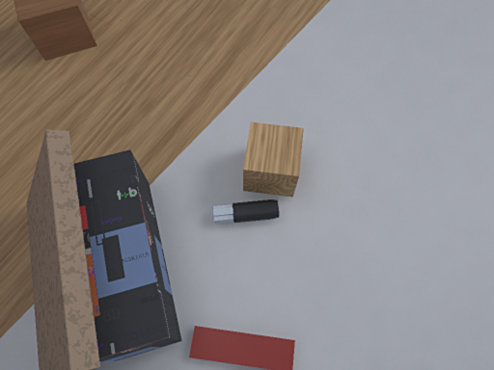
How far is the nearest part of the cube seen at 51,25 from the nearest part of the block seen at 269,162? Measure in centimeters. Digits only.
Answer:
18.0
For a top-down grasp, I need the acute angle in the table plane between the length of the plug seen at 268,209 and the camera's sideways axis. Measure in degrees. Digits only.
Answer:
6
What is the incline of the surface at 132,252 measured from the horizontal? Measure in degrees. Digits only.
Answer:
0
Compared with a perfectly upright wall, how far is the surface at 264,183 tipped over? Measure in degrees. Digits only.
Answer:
0
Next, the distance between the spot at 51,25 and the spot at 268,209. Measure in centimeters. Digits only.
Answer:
24.3
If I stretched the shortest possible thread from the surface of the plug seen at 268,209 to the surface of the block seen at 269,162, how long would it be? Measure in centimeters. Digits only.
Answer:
0.7
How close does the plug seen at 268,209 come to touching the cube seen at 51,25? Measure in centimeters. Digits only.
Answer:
20.1
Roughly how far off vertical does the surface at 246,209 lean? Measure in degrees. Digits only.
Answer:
89
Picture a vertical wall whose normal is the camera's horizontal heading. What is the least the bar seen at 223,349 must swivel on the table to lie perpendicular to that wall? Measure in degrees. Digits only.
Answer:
83
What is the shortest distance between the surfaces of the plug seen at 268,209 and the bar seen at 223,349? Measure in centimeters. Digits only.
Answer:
7.5
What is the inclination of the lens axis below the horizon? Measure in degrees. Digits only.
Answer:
67
